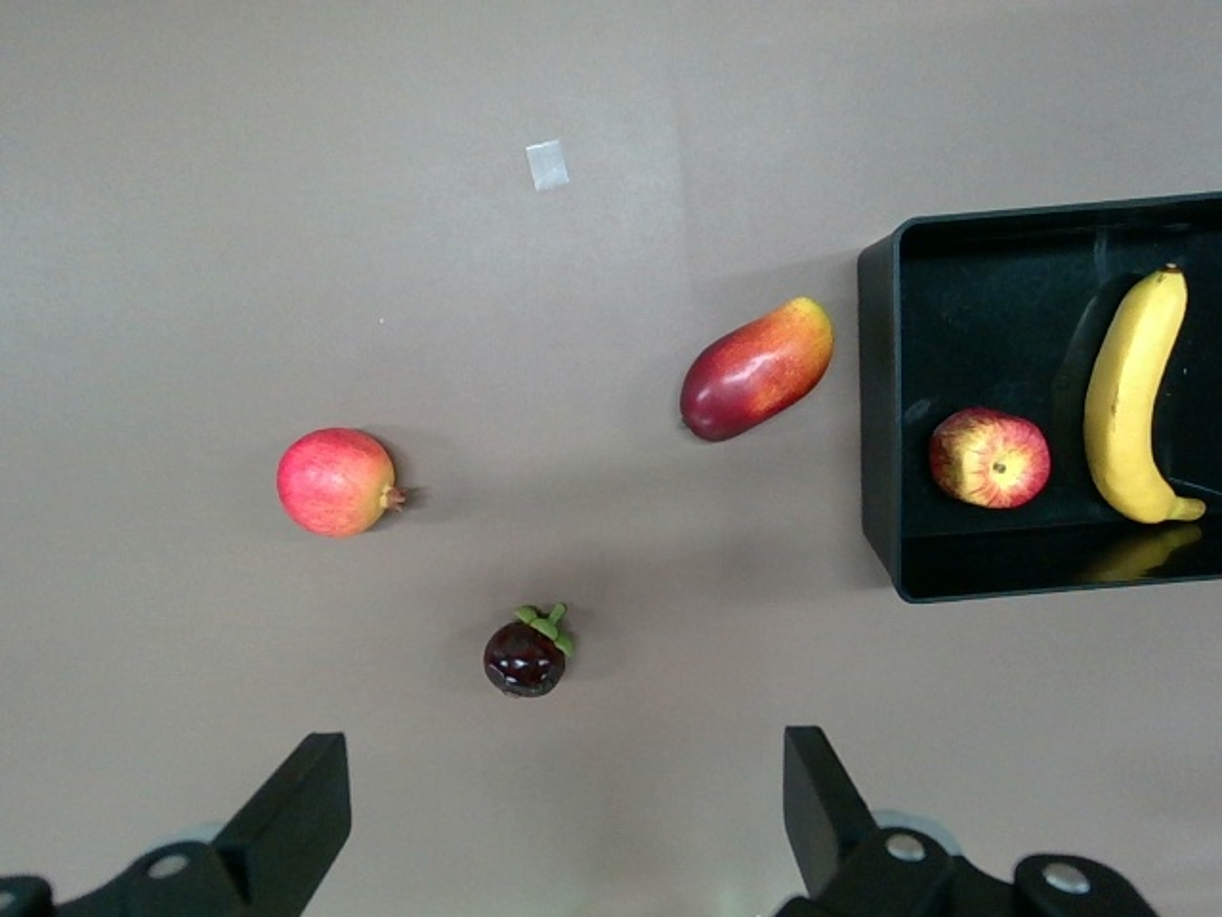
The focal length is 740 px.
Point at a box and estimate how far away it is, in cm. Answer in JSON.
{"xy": [879, 423], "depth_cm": 50.1}
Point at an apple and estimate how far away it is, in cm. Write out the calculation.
Location: (991, 459)
Opposite edges: (980, 507), (999, 413)
Apparent size = √((999 − 980)² + (507 − 413)²) = 96 px
True size ≈ 6.5 cm
Depth = focal length × true size ÷ apparent size = 740 × 6.5 ÷ 96 = 50.1 cm
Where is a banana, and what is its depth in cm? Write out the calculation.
Location: (1131, 394)
Opposite edges: (1129, 290), (1147, 522)
Apparent size = √((1147 − 1129)² + (522 − 290)²) = 233 px
True size ≈ 16.8 cm
Depth = focal length × true size ÷ apparent size = 740 × 16.8 ÷ 233 = 53.4 cm
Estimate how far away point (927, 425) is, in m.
0.553
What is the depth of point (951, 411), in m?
0.551
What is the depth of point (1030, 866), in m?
0.099
